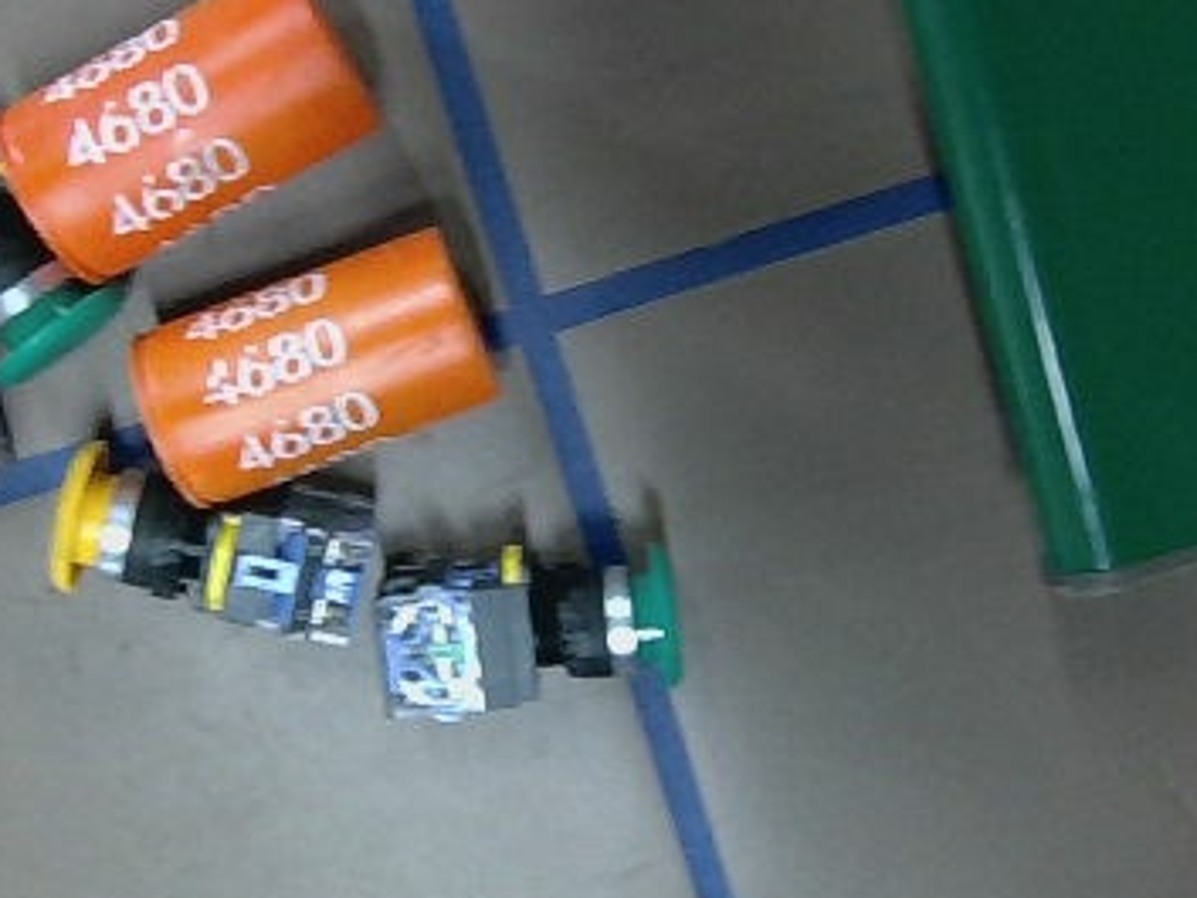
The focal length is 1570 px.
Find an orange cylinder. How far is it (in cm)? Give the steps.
Location: (225, 99)
Endpoints: (27, 212), (336, 35)
Size in pixels = √((336 − 27)² + (212 − 35)²) = 356 px
Physical size ≈ 8.1 cm
Depth = focal length × physical size ÷ size in pixels = 1570 × 8.1 ÷ 356 = 35.7 cm
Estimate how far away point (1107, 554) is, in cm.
36.2
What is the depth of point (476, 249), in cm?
41.1
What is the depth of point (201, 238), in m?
0.41
